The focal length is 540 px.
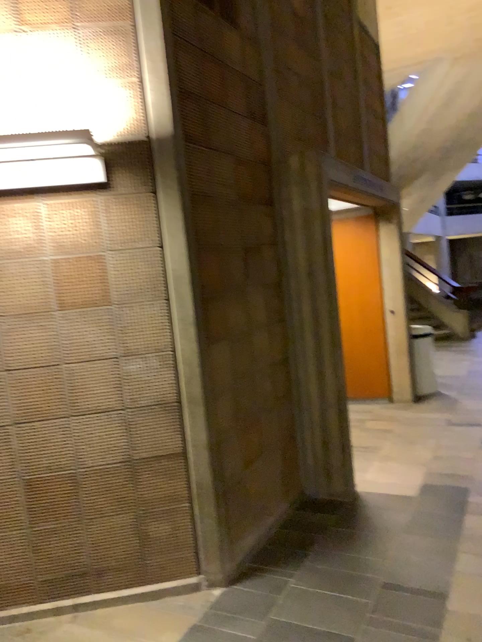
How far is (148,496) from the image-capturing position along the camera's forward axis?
2605 mm

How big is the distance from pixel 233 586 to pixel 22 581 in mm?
1014

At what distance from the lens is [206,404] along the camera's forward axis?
2598mm

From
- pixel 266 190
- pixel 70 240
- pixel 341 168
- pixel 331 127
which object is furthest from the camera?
pixel 331 127

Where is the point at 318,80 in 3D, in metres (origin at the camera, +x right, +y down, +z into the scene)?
(0.64, -1.90, 4.35)

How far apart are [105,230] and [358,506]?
229 centimetres

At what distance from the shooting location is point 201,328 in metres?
2.57

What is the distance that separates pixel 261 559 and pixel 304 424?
38.6 inches

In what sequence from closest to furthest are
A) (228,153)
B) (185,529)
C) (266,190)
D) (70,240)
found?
1. (70,240)
2. (185,529)
3. (228,153)
4. (266,190)

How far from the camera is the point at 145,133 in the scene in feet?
8.20

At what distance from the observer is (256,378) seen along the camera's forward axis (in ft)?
10.2

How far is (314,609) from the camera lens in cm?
243

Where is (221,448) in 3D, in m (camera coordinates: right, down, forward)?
(-0.10, 0.69, 2.73)

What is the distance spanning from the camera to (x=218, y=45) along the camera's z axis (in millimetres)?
2918

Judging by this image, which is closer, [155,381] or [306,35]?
[155,381]

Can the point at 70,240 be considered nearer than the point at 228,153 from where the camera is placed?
Yes

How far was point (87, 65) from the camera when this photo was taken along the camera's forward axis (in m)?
2.44

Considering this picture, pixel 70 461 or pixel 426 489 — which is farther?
pixel 426 489

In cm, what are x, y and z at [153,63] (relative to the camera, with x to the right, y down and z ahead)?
(-40, -115, 245)

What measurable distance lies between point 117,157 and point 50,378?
1.08 m

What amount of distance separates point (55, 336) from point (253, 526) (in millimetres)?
1518

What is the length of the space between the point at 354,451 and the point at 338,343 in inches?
47.9

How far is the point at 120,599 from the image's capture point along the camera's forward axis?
260cm
